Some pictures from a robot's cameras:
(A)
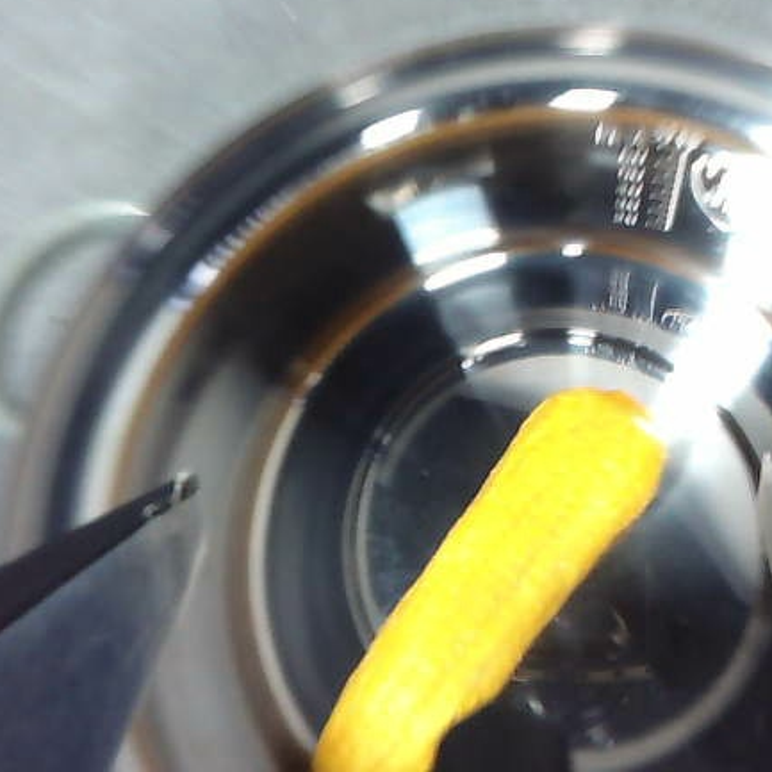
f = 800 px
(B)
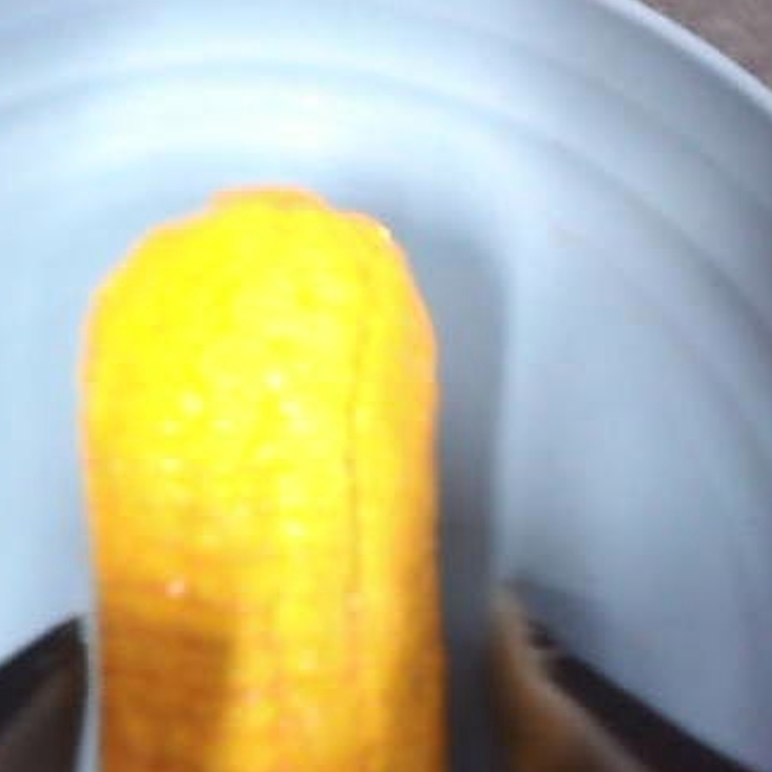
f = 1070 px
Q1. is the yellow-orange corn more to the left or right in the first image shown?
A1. Right

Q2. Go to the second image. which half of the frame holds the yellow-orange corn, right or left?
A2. Left

